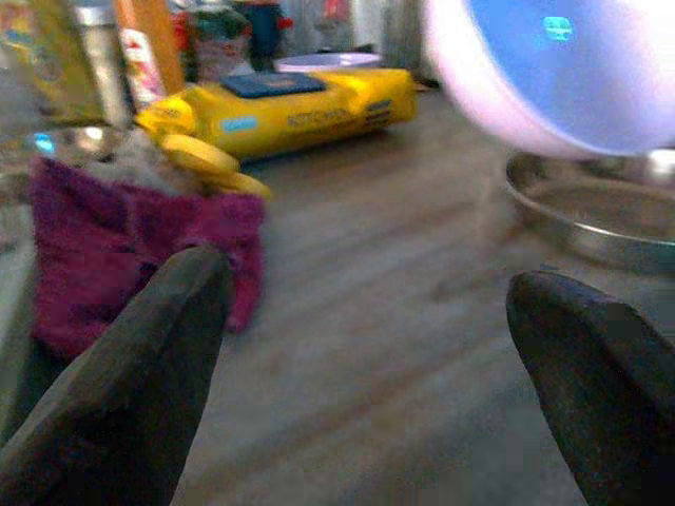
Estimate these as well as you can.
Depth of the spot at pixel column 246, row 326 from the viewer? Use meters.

0.180 meters

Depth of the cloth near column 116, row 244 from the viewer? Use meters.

0.194 meters

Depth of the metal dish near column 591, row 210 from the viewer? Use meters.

0.266 meters

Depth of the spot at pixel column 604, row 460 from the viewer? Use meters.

0.067 meters

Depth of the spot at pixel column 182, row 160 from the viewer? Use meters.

0.270 meters

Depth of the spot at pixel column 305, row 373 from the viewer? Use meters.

0.158 meters

